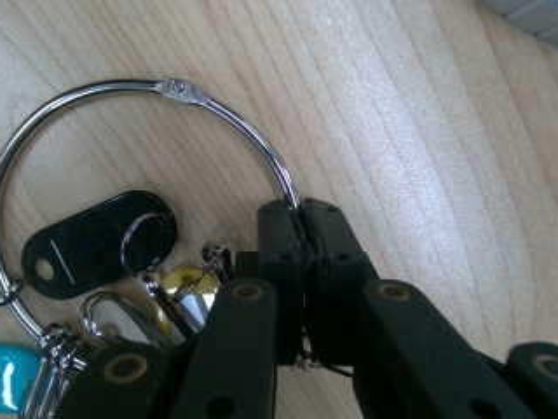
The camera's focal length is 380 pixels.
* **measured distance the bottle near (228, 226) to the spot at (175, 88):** No bottle visible.
